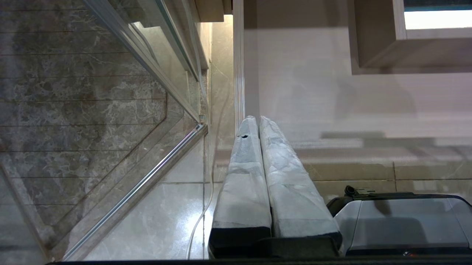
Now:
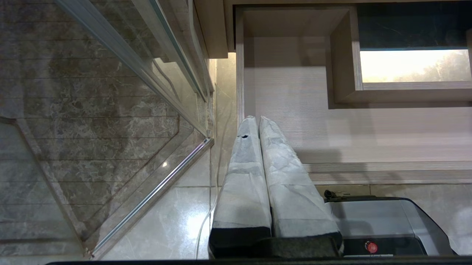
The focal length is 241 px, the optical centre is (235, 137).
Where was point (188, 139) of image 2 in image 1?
[177, 126]
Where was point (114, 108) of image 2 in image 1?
[90, 90]
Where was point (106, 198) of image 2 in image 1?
[79, 197]
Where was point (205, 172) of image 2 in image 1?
[198, 166]
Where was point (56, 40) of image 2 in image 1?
[21, 10]
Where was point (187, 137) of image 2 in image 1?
[176, 123]
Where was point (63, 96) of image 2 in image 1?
[29, 76]
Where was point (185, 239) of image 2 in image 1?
[173, 246]
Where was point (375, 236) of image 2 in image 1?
[416, 245]
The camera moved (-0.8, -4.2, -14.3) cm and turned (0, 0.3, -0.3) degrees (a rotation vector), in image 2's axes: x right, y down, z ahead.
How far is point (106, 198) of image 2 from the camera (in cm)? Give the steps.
Match in image 1: (79, 197)
Lens distortion: small
With the camera's turn undone = (79, 197) rotated by (0, -0.3, 0.3) degrees = (77, 196)
Parallax in x = 77 - 106 = -29 px
Pixels from centre = 77 - 235 = -158 px
Depth = (focal length × move right - pixels from centre × move ahead) / parallax = (241 × (-0.8) - (-158) × (-14.3)) / (-29) = (-192.8 - 2259.4) / (-29) = -2452.2 / (-29) = 84.6 cm
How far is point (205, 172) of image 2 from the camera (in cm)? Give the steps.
Match in image 1: (198, 166)
Lens distortion: small
With the camera's turn undone = (198, 166) rotated by (0, -0.3, 0.3) degrees = (197, 166)
Parallax in x = 197 - 205 = -8 px, too small to triangulate
Depth ≈ 86.6 cm
